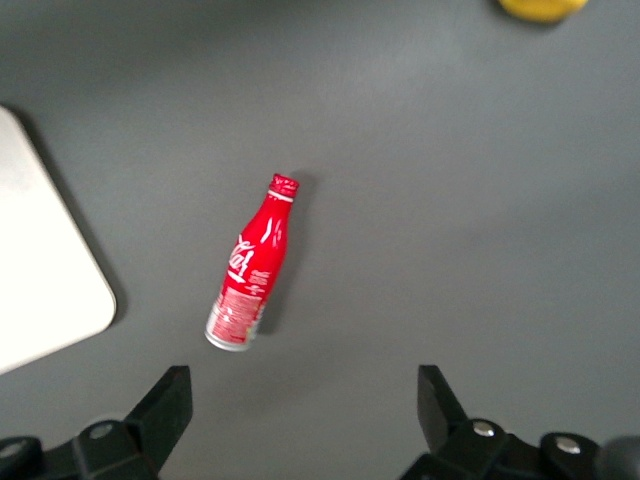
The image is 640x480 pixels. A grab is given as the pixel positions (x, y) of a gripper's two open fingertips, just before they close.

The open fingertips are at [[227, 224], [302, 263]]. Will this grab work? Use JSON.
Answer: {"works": true}

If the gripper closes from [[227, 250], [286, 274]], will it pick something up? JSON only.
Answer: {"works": true}

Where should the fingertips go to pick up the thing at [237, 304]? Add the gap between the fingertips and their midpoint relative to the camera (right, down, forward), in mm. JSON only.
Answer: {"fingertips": [[225, 249], [289, 274]], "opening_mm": 71, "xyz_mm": [-69, 22, 399]}

